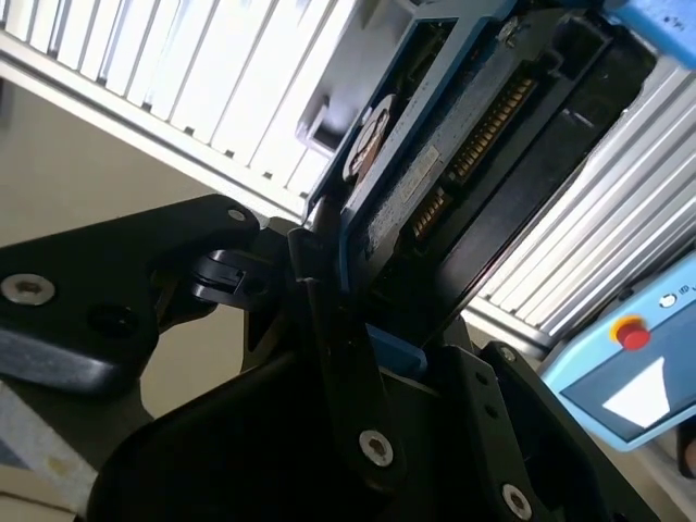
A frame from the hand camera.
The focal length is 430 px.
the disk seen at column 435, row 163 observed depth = 0.110 metres
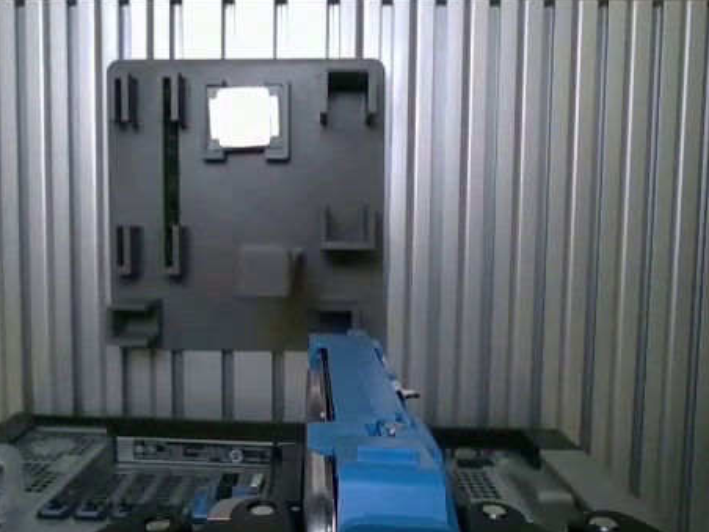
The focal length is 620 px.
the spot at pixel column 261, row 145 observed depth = 0.446 metres
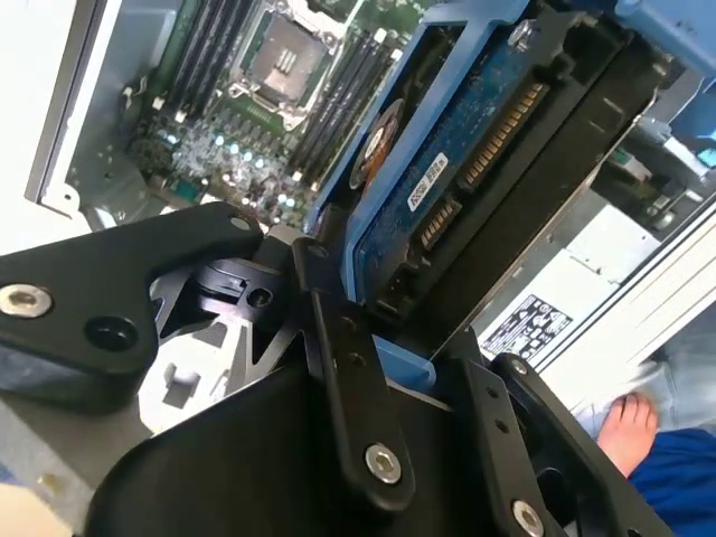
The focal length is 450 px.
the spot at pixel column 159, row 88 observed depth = 0.398 metres
